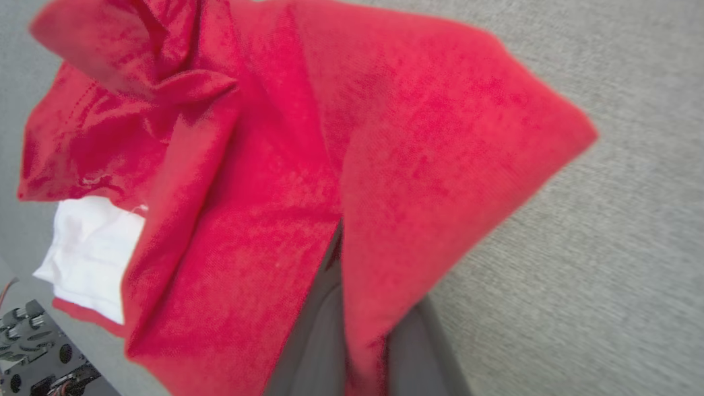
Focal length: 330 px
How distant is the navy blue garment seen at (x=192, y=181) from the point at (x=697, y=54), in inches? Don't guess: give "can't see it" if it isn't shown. can't see it
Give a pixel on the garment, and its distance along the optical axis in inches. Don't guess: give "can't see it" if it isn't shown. (x=300, y=170), 5.8 inches
